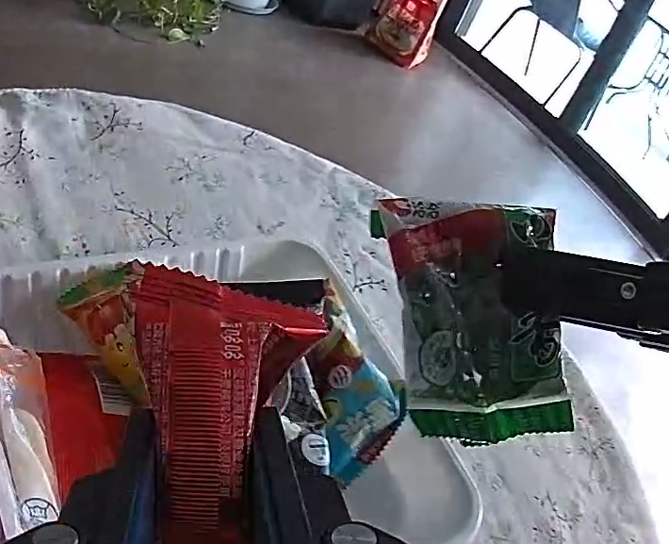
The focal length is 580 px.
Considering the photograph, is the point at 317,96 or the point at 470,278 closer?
the point at 470,278

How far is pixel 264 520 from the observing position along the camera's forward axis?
3.51 inches

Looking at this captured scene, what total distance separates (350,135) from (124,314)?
145.0cm

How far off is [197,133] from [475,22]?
2.625 meters

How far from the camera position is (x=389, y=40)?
2142 mm

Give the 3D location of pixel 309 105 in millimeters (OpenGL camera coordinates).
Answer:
(-61, 482, -1649)

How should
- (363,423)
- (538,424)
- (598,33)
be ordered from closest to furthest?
(538,424) < (363,423) < (598,33)

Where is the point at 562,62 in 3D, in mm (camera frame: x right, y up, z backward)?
(1097, 945, -2453)

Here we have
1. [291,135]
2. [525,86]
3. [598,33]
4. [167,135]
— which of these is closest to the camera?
[167,135]

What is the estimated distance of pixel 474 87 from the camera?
2.412m

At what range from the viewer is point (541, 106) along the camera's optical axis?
93.85 inches

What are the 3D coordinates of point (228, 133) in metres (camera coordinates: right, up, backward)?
(-0.085, 0.115, -0.470)

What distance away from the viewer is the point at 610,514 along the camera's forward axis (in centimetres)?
35.5

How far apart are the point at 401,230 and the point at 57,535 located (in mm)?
138

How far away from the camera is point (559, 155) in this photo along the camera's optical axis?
2313mm

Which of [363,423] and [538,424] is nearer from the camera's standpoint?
[538,424]

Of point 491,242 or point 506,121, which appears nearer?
point 491,242

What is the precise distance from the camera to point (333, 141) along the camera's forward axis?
61.24 inches

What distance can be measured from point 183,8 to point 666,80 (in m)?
1.956

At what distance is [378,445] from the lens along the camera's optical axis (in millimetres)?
286

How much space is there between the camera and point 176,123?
1.471ft

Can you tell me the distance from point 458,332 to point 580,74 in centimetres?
262.5

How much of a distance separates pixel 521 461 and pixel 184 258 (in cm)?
24.8
